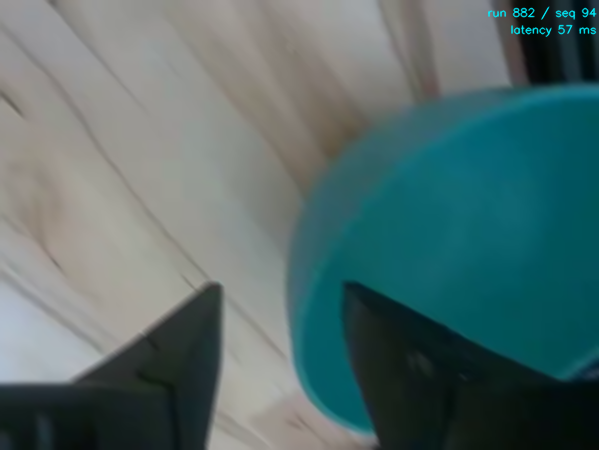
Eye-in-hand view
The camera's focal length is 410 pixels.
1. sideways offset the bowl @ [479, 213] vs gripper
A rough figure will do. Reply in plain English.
Estimate: 11 cm right.
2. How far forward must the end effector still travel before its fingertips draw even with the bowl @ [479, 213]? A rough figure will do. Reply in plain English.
I'd say 9 cm.
